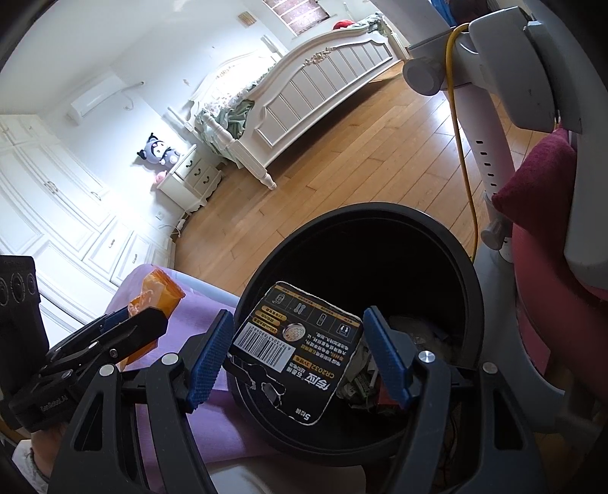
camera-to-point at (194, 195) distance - 8.1 feet
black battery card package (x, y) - (296, 350)
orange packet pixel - (152, 300)
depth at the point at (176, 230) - 8.5 feet
